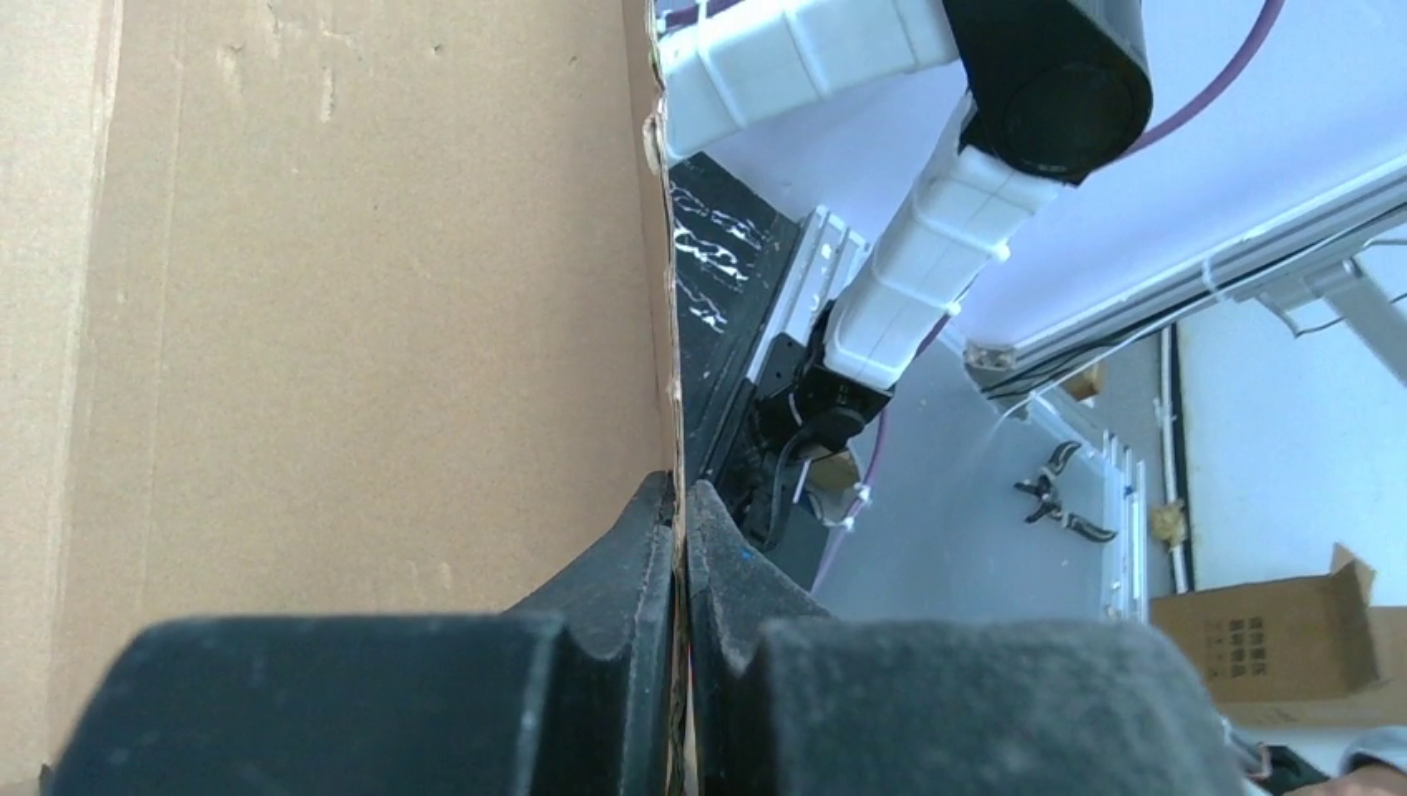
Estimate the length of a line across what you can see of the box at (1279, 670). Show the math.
Physical span ≈ 33.4 cm
Endpoints: (1279, 581), (1279, 725)
Span in pixels = 725 - 581 = 144 px
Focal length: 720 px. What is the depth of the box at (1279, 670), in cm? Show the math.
Distance = focal length · physical span / span in pixels = 720 · 33.4 / 144 = 167.0 cm
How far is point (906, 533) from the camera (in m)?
0.682
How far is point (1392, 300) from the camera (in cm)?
65.0
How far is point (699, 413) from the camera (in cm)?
60.8
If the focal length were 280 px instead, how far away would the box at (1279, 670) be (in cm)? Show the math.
Distance = focal length · physical span / span in pixels = 280 · 33.4 / 144 = 64.9 cm
